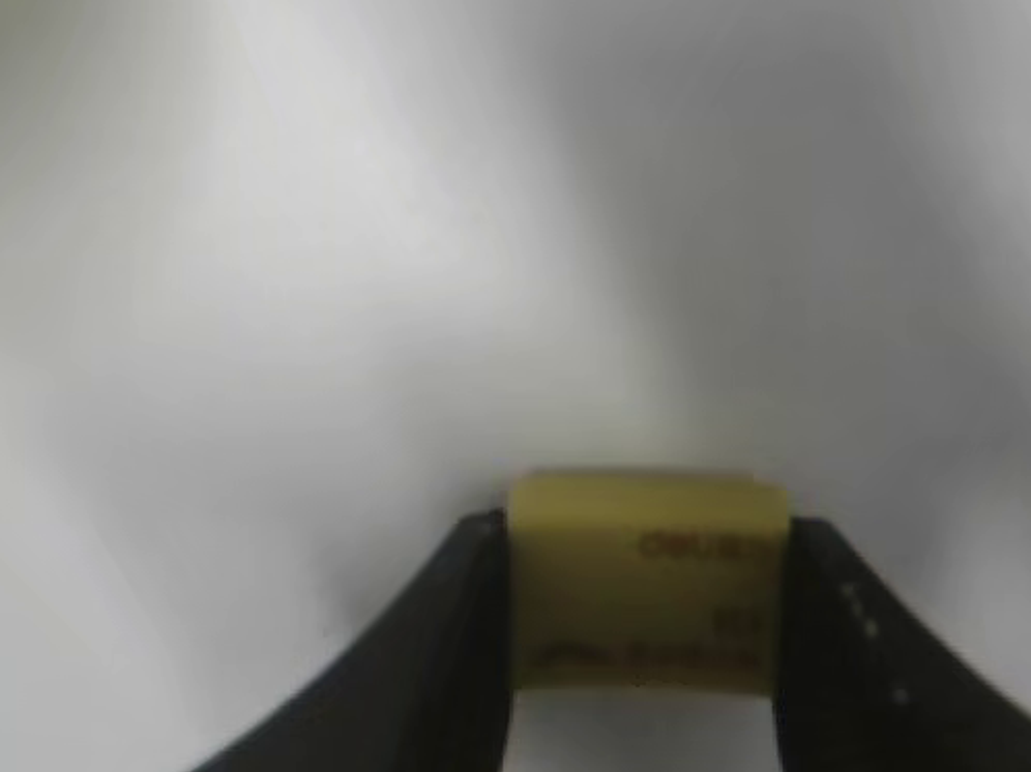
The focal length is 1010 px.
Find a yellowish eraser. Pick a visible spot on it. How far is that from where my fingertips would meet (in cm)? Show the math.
Where the fingertips would meet: pixel (640, 589), depth ≈ 12.0 cm
Yellowish eraser: pixel (646, 576), depth ≈ 11.2 cm
Ahead = object depth - fingertip depth = 11.2 - 12.0 = -0.8 cm
Right of the fingertips ≈ 0.1 cm
Down from the fingertips ≈ -0.4 cm
Total distance = sqrt(ahead^2 + right^2 + down^2) = sqrt((-0.8)^2 + 0.1^2 + (-0.4)^2) = 0.9 cm
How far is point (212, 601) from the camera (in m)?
0.136
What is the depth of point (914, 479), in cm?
13.4
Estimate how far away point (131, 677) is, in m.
0.138
